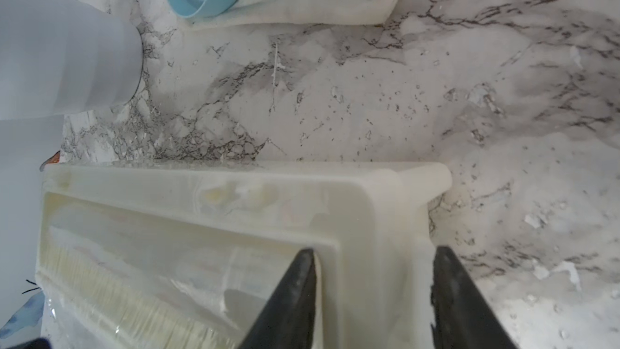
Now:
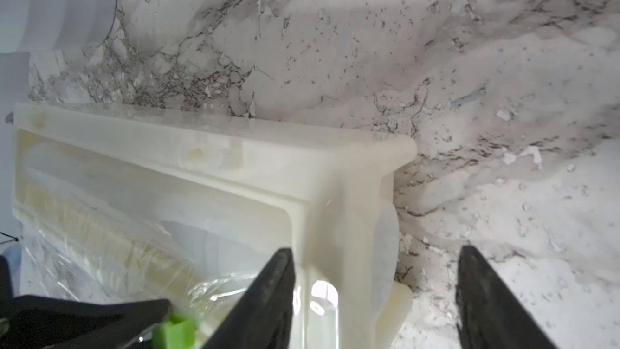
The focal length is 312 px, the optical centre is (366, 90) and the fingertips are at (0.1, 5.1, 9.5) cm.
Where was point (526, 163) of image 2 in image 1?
[561, 281]
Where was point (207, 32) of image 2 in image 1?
[224, 100]
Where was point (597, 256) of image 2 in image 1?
out of view
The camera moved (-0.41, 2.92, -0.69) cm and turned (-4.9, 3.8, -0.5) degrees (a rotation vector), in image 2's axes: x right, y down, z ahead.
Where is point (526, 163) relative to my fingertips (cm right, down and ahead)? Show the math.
In image 1: (561, 281)
Lens distortion: small
Corrected for the turn = (561, 281) rotated by (4.9, -3.8, 0.5) degrees = (524, 241)
Parallax in y = 241 - 163 = 78 px
Pixels from centre = 241 - 90 = 151 px
Depth = (focal length * move down - pixels from centre * move ahead) / parallax = (312 * 2.92 - 151 * (-0.69)) / 78 = (911.04 - (-104.19)) / 78 = 1015.23 / 78 = 13.0 cm
Right of the camera ~ 6.6 cm
Down from the camera ~ 2.9 cm
From the fingertips = (right, down, depth) - fingertips = (6.6, 2.9, 13.0) - (0.1, 5.1, 9.5) = (6.5, -2.2, 3.5) cm
Between the fingers? no
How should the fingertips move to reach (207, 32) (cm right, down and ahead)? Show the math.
In image 1: (224, 100)
Lens distortion: small, but non-square pixels can throw off triangulation
Estimated depth ~ 25.6 cm
Right of the camera ~ -13.2 cm
Down from the camera ~ -4.5 cm
From the fingertips = (right, down, depth) - fingertips = (-13.2, -4.5, 25.6) - (0.1, 5.1, 9.5) = (-13.3, -9.6, 16.1) cm
Between the fingers? no
